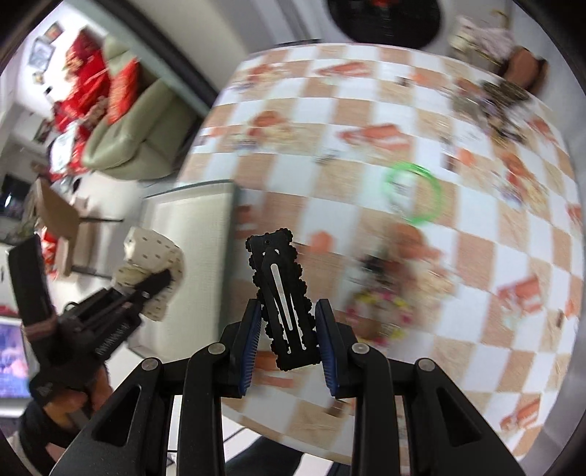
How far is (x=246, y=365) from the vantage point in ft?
0.241

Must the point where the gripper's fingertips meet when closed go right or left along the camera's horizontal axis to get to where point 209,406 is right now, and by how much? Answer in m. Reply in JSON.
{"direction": "left", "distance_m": 0.022}

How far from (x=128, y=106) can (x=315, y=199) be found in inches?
51.92

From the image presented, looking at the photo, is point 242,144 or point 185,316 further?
point 242,144

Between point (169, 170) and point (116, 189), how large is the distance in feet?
3.359

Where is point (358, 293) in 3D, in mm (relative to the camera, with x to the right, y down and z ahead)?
(82, 50, 247)

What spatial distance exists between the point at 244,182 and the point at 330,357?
0.303 m

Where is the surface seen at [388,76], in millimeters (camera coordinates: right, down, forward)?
(179, -307, 280)

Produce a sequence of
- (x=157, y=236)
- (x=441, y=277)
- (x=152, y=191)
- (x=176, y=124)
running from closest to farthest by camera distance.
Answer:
(x=157, y=236) < (x=441, y=277) < (x=176, y=124) < (x=152, y=191)

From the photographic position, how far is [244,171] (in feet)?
1.102

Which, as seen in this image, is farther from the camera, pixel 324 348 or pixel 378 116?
pixel 378 116

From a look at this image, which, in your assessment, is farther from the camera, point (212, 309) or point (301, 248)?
point (212, 309)

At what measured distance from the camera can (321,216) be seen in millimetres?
280

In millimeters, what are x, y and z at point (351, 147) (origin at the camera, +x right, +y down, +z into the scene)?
(90, -144, 284)

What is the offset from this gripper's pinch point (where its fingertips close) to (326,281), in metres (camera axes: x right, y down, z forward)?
(0.045, 0.000, 0.134)

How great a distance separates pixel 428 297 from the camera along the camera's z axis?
21.8 centimetres

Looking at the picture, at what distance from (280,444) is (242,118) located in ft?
1.777

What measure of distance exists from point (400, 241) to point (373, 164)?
0.109 meters

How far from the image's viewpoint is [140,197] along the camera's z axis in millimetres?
1335

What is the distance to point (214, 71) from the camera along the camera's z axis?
754 mm

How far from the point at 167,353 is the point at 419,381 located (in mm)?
381

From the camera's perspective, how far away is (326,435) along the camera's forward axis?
216 millimetres

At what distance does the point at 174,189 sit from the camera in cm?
34.0

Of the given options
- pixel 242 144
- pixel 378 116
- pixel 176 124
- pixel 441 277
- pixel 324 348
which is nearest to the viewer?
pixel 324 348

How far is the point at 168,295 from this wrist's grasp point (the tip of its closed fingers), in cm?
13.5

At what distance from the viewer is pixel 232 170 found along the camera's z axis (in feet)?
1.129

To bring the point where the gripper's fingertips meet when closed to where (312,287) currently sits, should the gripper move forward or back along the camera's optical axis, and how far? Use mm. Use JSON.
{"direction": "forward", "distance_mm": 138}
